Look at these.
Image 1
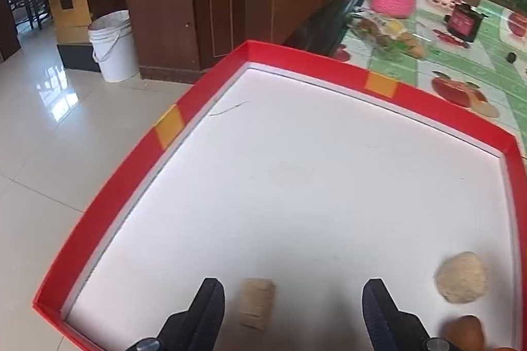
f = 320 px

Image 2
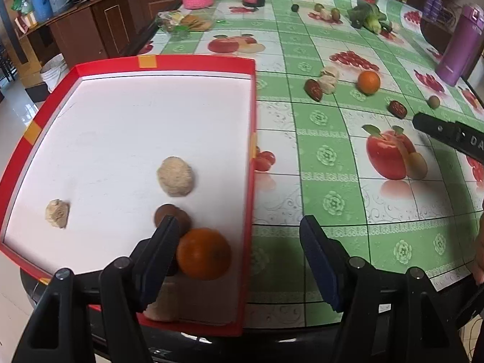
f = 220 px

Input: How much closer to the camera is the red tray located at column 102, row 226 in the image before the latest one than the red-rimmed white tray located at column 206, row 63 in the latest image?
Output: 9.5 cm
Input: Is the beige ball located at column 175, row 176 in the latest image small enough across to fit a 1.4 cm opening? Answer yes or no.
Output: no
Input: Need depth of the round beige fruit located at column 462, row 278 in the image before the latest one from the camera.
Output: approximately 15.0 cm
